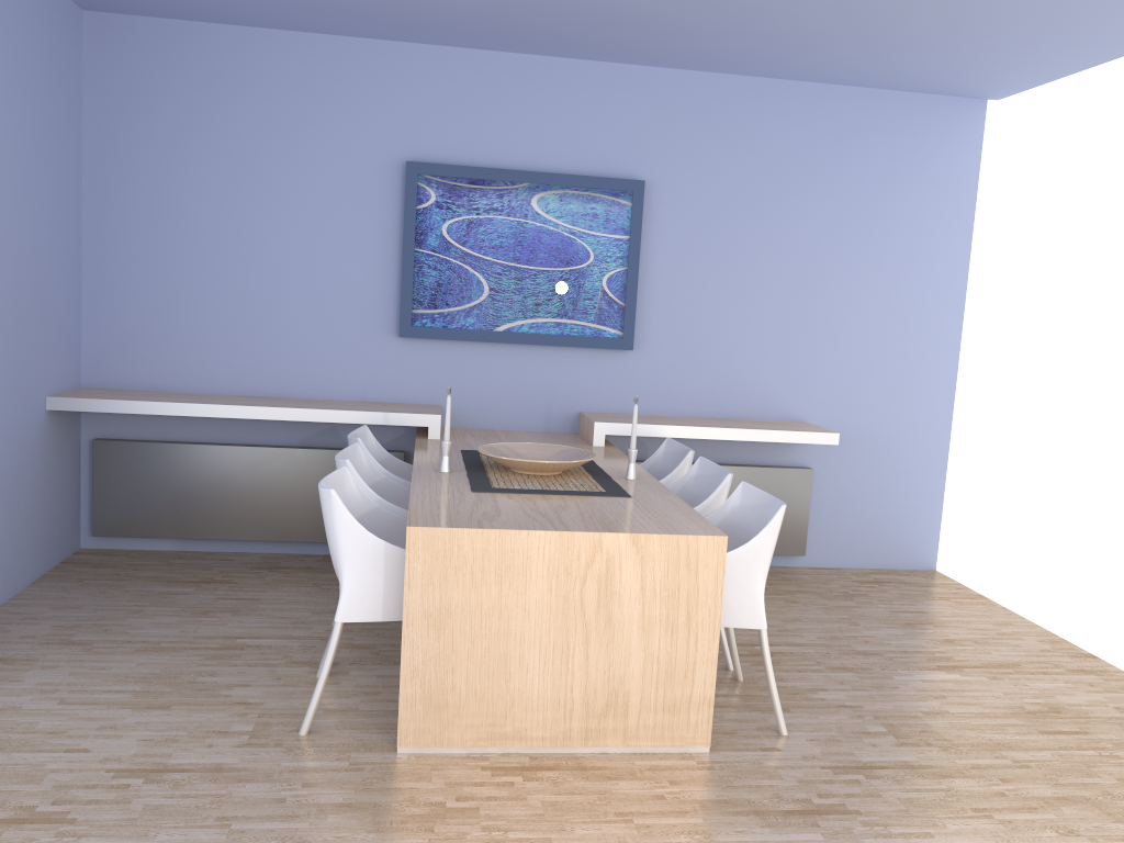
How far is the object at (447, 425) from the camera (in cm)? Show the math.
Edges: (449, 386), (444, 472)
Real span ≈ 34.5 cm
Span in pixels = sqrt((449 - 444)^2 + (472 - 386)^2) = 86 px
Focal length ≈ 970 px
Depth = focal length * real span / span in pixels = 970 * 34.5 / 86 = 389.1 cm
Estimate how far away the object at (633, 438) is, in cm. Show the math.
Edges: (634, 396), (631, 480)
Real span ≈ 34.5 cm
Span in pixels = sqrt((634 - 631)^2 + (480 - 396)^2) = 84 px
Depth = focal length * real span / span in pixels = 970 * 34.5 / 84 = 398.4 cm
